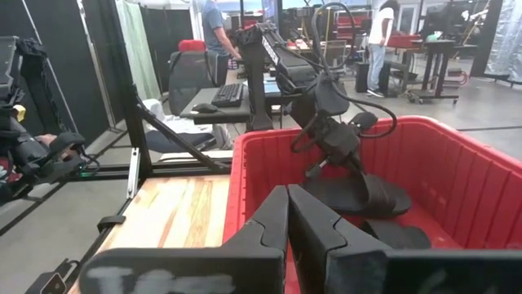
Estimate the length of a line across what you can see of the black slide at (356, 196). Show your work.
Physical span ≈ 8.1 cm
Edge pixels: (356, 176), (356, 215)
Span in pixels = 215 - 176 = 39 px
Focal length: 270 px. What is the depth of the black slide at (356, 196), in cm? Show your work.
Depth = focal length * physical span / span in pixels = 270 * 8.1 / 39 = 56.1 cm
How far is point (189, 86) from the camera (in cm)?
203.6
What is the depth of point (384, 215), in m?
0.529
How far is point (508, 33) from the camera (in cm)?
484.2
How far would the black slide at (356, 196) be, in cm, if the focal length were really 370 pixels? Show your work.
Depth = focal length * physical span / span in pixels = 370 * 8.1 / 39 = 76.8 cm
